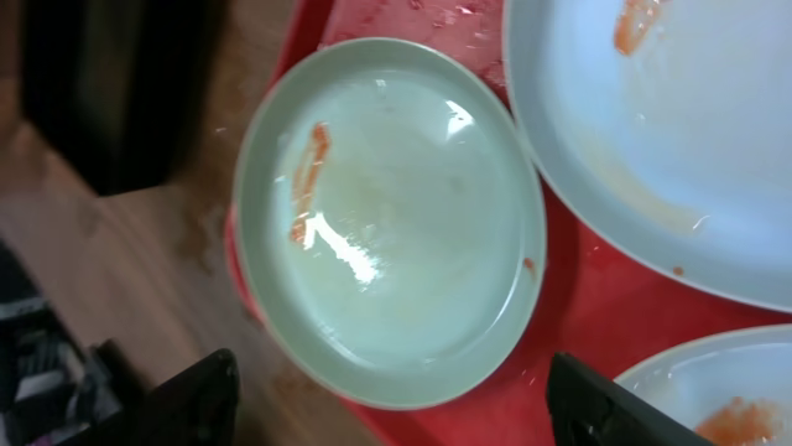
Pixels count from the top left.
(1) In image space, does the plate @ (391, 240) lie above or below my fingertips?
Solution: In the image, the plate @ (391, 240) is above the fingertips.
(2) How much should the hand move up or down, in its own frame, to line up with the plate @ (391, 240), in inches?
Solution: Move the gripper 1.1 in down.
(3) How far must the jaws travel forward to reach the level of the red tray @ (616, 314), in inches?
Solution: Still 2.6 in.
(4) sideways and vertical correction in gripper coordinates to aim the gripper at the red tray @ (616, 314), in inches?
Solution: Go 3.7 in right and 1.3 in down.
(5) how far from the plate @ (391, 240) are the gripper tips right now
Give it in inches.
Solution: roughly 4.9 in
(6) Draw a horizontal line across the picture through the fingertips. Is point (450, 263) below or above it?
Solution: In the picture, point (450, 263) is above the fingertips.
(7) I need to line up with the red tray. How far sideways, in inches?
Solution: Around 3.7 in right.
